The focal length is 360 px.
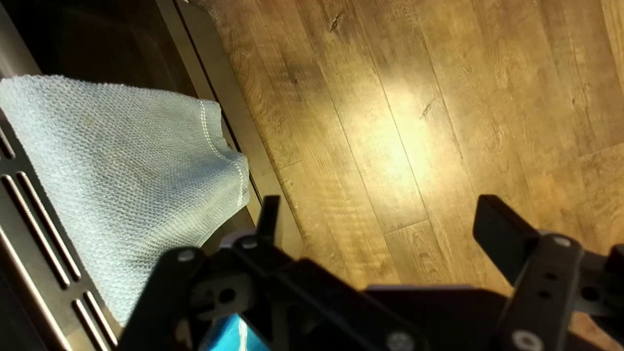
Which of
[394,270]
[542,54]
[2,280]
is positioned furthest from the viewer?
[394,270]

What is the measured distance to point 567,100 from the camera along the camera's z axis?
3.327 feet

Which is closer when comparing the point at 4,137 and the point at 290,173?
the point at 4,137

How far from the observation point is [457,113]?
3.454 ft

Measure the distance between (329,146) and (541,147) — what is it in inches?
24.47

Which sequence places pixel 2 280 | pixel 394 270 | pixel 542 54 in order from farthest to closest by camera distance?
1. pixel 394 270
2. pixel 542 54
3. pixel 2 280

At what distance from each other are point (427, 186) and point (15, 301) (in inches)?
39.94

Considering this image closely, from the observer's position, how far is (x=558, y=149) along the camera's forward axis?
1046mm

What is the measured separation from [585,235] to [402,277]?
22.17 inches

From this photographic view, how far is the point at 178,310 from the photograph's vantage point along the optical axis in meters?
0.087

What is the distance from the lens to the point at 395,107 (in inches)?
41.92

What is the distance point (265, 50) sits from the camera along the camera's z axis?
106.4 cm

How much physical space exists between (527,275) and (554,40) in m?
1.140

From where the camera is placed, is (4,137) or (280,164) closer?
(4,137)

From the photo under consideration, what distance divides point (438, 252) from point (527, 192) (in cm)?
32.2

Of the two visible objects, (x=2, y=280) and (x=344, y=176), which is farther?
(x=344, y=176)

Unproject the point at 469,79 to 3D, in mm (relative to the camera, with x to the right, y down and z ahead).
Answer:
(446, -279, 1030)

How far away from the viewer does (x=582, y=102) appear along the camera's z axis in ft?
3.316

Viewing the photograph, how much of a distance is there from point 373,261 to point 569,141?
0.681 meters

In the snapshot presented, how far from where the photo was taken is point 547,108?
1026 mm

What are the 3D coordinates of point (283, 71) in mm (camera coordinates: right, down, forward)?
(-90, -312, 1072)

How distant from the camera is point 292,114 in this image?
1097 mm

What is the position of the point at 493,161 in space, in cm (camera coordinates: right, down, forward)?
(53.8, -4.3, 107.3)
